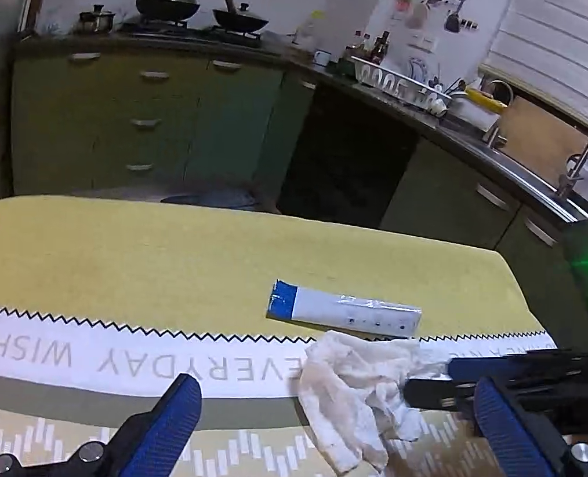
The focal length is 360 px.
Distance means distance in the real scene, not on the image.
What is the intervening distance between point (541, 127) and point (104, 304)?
1571mm

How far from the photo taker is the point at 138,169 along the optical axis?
5.070 feet

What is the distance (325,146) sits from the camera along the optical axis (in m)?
1.450

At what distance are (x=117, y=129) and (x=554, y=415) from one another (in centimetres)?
164.4

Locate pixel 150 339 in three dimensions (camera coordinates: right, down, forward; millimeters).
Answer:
(-100, 66, 223)

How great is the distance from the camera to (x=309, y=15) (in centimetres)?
201.6

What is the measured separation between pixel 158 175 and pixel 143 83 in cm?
46.9

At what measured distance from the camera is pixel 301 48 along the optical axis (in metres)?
2.049

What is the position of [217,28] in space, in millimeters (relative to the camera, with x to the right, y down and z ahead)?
(-443, -1151, 1667)

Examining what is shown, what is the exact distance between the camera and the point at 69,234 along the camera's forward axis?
263mm

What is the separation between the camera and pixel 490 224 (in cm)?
89.6

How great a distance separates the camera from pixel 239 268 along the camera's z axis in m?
0.300

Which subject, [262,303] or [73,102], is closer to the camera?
[262,303]

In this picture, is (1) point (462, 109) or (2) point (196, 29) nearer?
(1) point (462, 109)

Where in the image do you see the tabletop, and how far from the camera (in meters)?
(201, 257), 0.294 meters

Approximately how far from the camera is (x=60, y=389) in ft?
0.554

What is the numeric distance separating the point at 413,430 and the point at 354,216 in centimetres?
117.4

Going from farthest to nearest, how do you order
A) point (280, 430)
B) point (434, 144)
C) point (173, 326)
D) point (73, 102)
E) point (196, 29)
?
point (196, 29)
point (73, 102)
point (434, 144)
point (173, 326)
point (280, 430)
